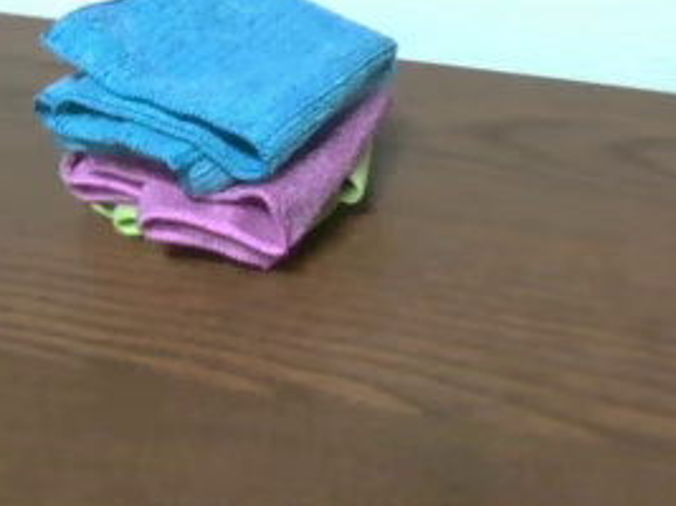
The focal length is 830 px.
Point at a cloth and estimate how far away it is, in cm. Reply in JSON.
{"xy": [221, 64], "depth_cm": 37.8}
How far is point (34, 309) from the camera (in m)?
0.36
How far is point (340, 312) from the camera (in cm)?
37.5
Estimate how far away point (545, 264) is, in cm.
41.6
